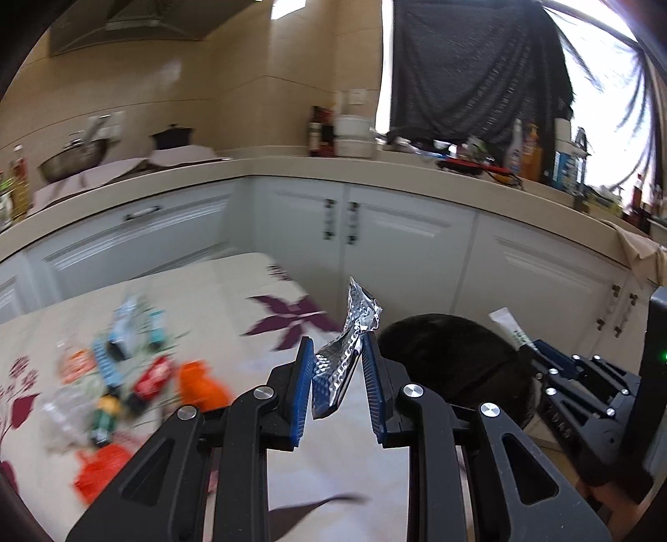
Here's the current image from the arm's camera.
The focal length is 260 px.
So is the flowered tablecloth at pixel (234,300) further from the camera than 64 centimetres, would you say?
Nope.

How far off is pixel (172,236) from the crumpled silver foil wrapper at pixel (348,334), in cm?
Best guess: 74.6 centimetres.

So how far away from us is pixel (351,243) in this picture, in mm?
About 706 millimetres from the camera.

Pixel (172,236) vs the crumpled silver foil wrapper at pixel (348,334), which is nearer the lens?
The crumpled silver foil wrapper at pixel (348,334) is in front.

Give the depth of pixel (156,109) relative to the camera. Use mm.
It's about 777 millimetres away.

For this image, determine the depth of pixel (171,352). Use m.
Approximately 0.236 metres.

